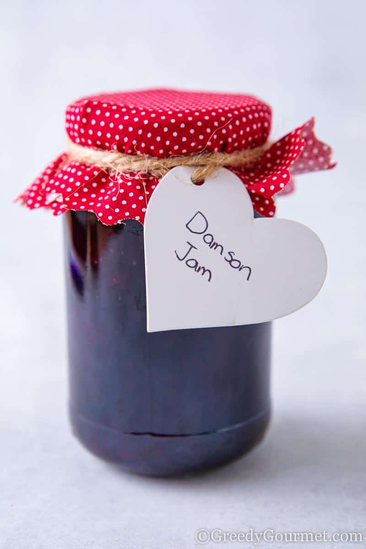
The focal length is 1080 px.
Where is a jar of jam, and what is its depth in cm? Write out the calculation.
Location: (108, 287)
Endpoints: (141, 92), (165, 474)
Span in the image = √((165 − 141)² + (474 − 92)²) = 383 px
Actual span ≈ 14.0 cm
Depth = focal length × actual span ÷ span in the image = 1080 × 14.0 ÷ 383 = 39.5 cm
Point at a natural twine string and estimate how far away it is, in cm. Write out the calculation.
Location: (165, 163)
Endpoints: (69, 156), (254, 161)
Span in the image = √((254 − 69)² + (161 − 156)²) = 185 px
Actual span ≈ 6.3 cm
Depth = focal length × actual span ÷ span in the image = 1080 × 6.3 ÷ 185 = 36.8 cm
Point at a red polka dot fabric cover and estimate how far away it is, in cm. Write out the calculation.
Location: (164, 140)
Endpoints: (19, 197), (325, 144)
Span in the image = √((325 − 19)² + (197 − 144)²) = 311 px
Actual span ≈ 10.7 cm
Depth = focal length × actual span ÷ span in the image = 1080 × 10.7 ÷ 311 = 37.2 cm
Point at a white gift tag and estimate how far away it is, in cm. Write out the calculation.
Location: (223, 257)
Endpoints: (144, 230), (320, 286)
Span in the image = √((320 − 144)² + (286 − 230)²) = 185 px
Actual span ≈ 6.3 cm
Depth = focal length × actual span ÷ span in the image = 1080 × 6.3 ÷ 185 = 36.8 cm
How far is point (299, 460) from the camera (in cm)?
42.7
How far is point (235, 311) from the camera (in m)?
0.37
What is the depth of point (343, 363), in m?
0.51
